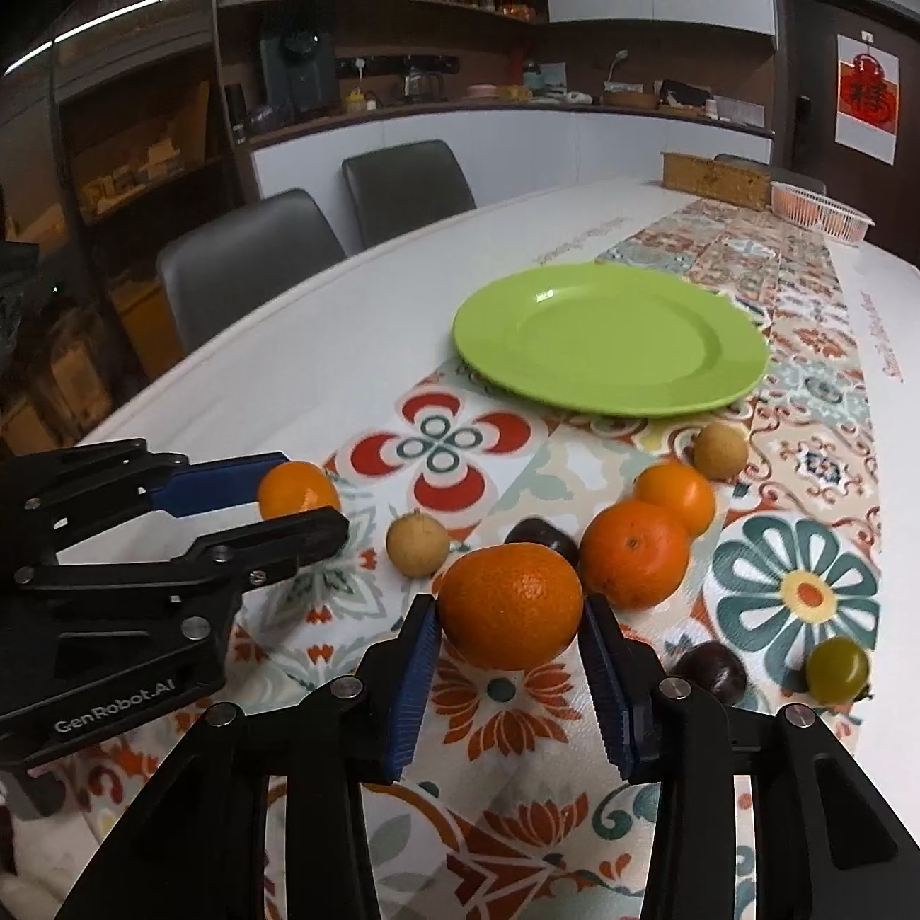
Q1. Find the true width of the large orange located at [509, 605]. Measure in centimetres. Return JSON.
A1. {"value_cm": 3.7}

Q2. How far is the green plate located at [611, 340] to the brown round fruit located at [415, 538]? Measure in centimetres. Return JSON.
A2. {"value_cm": 20.4}

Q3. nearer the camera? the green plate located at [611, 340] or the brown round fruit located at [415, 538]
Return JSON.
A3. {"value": "brown round fruit"}

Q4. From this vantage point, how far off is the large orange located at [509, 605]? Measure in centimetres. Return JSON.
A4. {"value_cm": 10.1}

